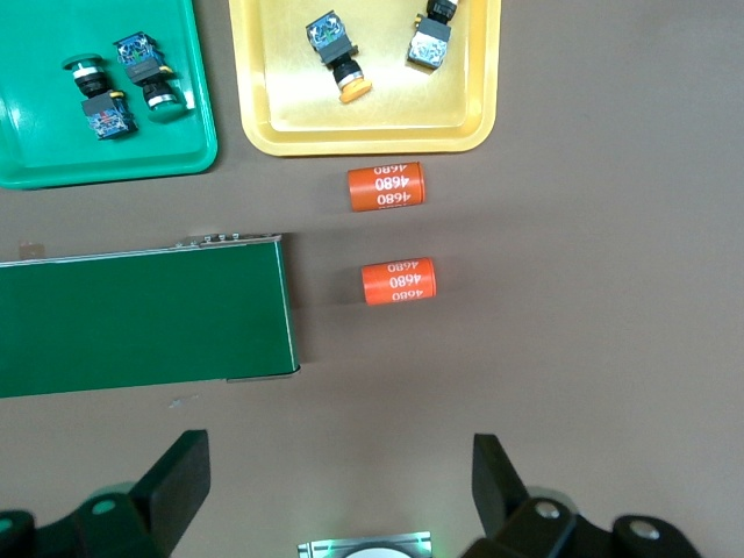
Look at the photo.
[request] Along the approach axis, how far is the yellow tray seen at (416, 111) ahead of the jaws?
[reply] around 14.0 in
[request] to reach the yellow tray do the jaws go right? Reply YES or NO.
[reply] YES
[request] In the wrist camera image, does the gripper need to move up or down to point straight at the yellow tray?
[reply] up
